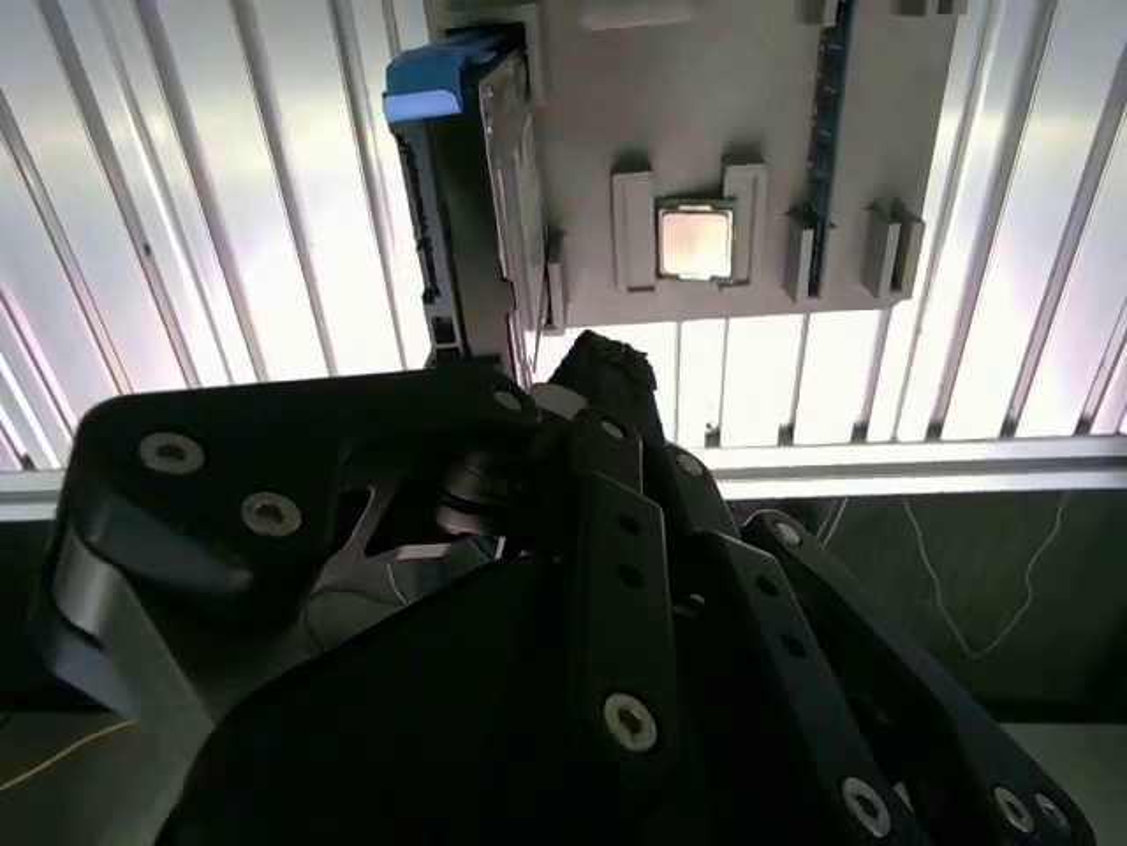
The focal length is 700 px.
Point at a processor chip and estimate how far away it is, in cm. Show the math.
Location: (691, 238)
Edge pixels: (693, 280), (695, 201)
Span in the image = √((695 - 693)² + (280 - 201)²) = 79 px
True span ≈ 3.5 cm
Distance from the camera = focal length · true span / span in the image = 700 · 3.5 / 79 = 31.0 cm
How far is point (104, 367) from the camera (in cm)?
37.4
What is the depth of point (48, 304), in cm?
35.4
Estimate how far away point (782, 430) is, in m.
0.39
